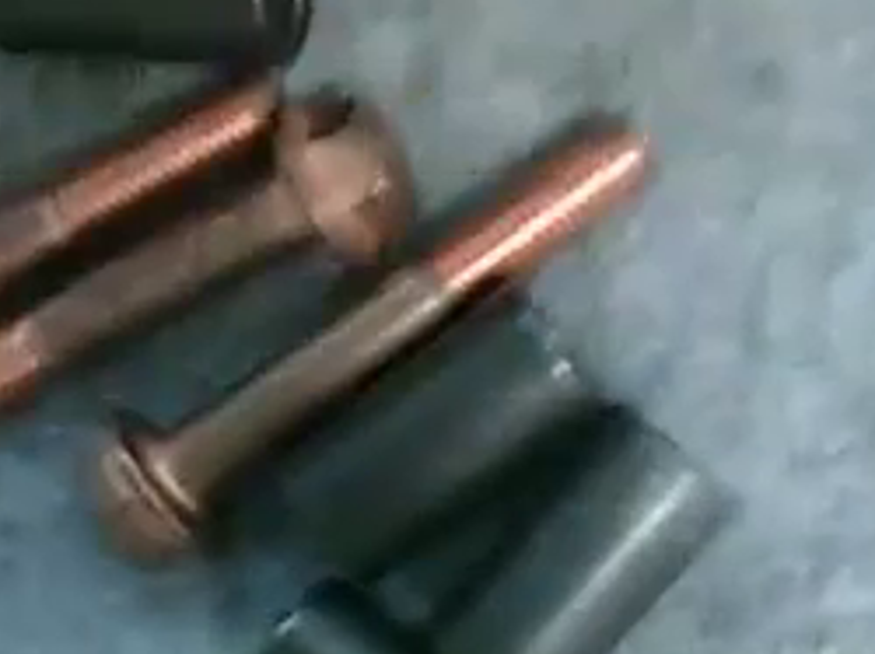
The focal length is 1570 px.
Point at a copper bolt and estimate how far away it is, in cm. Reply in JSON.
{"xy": [162, 480], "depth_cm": 17.8}
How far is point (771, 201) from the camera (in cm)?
17.9
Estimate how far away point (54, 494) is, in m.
0.192
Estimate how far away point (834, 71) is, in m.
0.178
